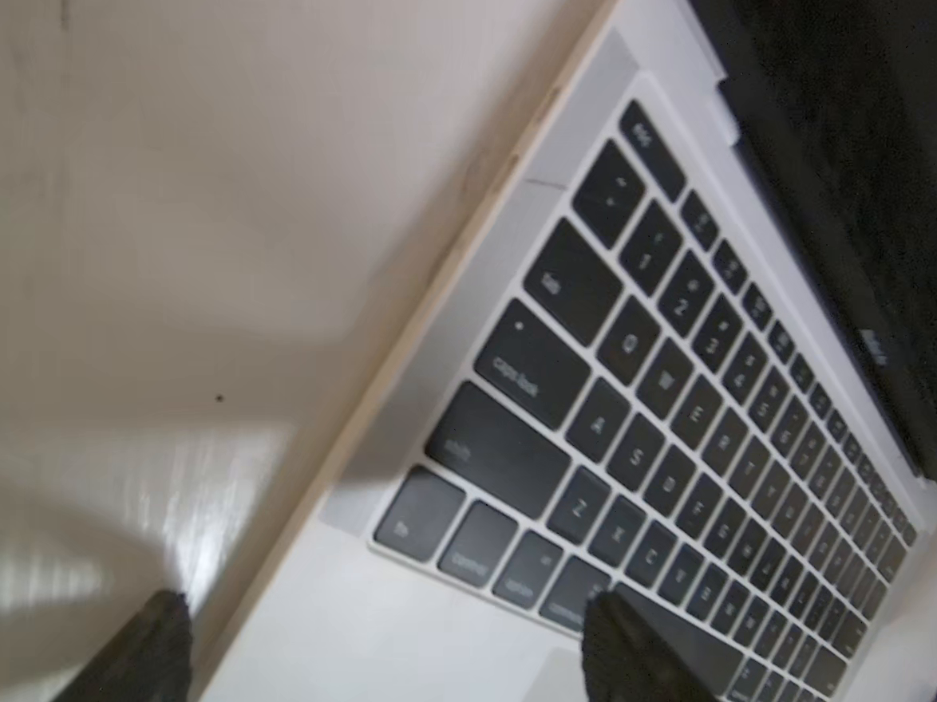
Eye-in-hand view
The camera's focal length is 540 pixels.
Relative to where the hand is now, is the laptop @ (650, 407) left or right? That's right.
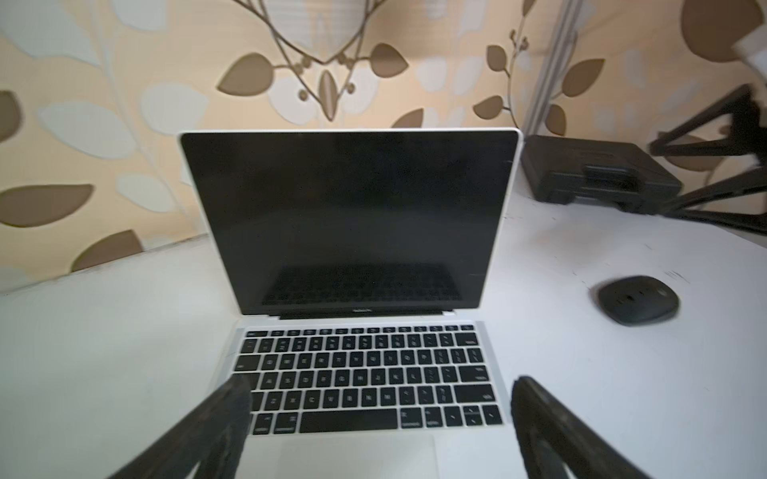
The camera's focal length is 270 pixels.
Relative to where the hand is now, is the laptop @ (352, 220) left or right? That's left.
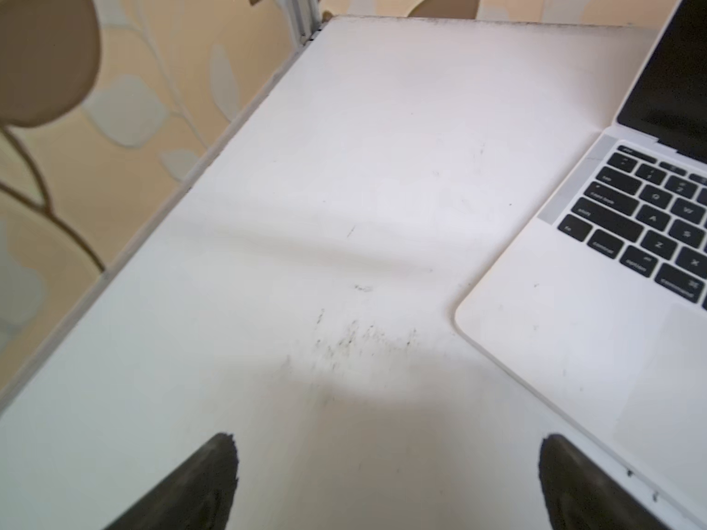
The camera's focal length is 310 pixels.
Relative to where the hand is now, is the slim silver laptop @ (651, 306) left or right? That's right.
